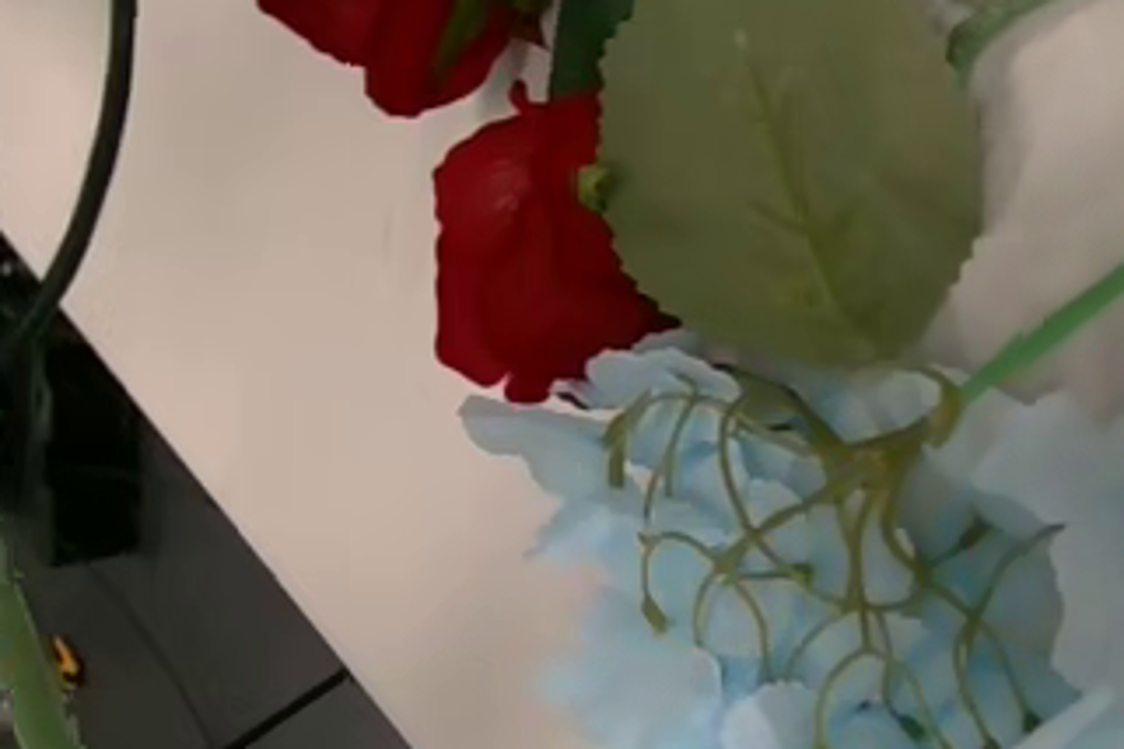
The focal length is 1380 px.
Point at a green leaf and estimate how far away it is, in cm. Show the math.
Location: (779, 131)
Opposite edges: (609, 50), (977, 229)
Apparent span = sqrt((977 - 609)**2 + (229 - 50)**2) = 409 px
Real span ~ 9.0 cm
Depth = focal length * real span / apparent span = 1380 * 9.0 / 409 = 30.4 cm
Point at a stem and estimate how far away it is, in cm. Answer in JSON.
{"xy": [1052, 334], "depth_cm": 26.8}
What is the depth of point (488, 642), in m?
0.480
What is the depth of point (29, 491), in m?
2.685
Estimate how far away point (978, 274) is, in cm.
29.7
